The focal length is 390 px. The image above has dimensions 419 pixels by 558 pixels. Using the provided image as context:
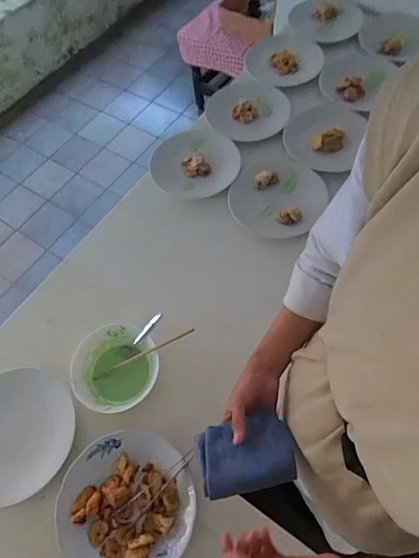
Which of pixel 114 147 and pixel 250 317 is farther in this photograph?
pixel 114 147

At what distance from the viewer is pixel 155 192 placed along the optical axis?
32.97 inches

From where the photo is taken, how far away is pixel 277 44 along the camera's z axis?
3.406ft

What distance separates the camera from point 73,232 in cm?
179.9

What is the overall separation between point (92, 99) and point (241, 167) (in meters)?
1.727

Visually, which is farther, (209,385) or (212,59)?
(212,59)

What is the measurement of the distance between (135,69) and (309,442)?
227.6 cm

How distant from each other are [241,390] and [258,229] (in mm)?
402

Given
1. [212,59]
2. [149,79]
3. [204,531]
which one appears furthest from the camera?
[149,79]

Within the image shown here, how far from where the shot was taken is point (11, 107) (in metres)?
2.196

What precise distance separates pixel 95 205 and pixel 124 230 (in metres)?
1.131

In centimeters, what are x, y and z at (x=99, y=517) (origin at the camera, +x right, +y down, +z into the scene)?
(-16.1, 35.0, 56.9)

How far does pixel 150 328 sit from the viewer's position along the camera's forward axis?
2.146 ft

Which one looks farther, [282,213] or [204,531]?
[282,213]

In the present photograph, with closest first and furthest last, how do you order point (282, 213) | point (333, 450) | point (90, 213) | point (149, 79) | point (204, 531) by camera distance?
point (333, 450)
point (204, 531)
point (282, 213)
point (90, 213)
point (149, 79)

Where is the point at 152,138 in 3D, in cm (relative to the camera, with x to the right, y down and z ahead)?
(-29.2, -72.3, 199.3)

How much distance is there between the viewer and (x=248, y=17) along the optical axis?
5.272 feet

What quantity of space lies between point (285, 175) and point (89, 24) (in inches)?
86.95

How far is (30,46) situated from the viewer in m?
2.149

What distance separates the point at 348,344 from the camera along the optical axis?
1.089 feet

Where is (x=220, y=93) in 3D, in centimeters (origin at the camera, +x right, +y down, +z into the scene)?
(2.8, -46.1, 96.3)

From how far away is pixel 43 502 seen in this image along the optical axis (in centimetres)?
60.1

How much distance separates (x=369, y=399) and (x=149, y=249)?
0.613 meters
